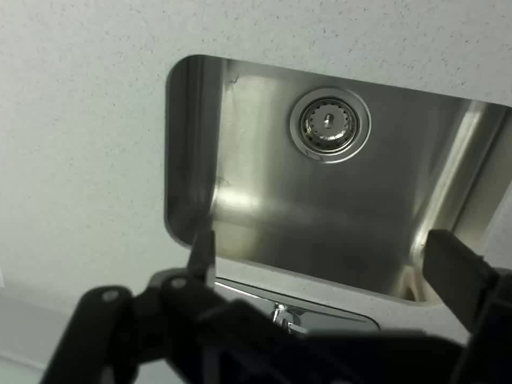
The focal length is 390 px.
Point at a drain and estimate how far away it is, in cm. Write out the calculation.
Location: (329, 118)
Endpoints: (290, 125), (369, 125)
Apparent size = 369 − 290 = 79 px
True size ≈ 11.4 cm
Depth = focal length × true size / apparent size = 390 × 11.4 / 79 = 56.3 cm
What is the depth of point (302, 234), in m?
0.65
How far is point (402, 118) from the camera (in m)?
0.55
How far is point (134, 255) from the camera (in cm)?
58.5
